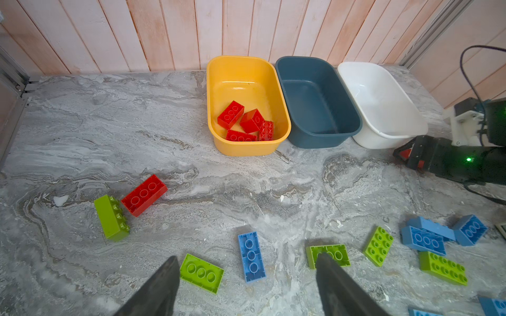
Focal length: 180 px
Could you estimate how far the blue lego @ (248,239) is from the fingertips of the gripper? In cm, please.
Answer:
20.3 centimetres
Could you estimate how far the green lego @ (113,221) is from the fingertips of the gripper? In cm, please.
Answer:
26.5 centimetres
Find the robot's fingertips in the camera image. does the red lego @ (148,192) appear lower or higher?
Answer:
higher
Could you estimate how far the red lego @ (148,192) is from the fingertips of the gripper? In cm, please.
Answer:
26.8 centimetres
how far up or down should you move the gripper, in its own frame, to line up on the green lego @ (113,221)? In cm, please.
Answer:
down: 10.6 centimetres
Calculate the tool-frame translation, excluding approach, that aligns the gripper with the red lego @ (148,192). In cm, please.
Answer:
left: 17.0 centimetres, down: 9.3 centimetres
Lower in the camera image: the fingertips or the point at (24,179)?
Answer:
the fingertips
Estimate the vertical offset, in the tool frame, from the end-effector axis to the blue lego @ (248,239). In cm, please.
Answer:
down: 14.7 centimetres
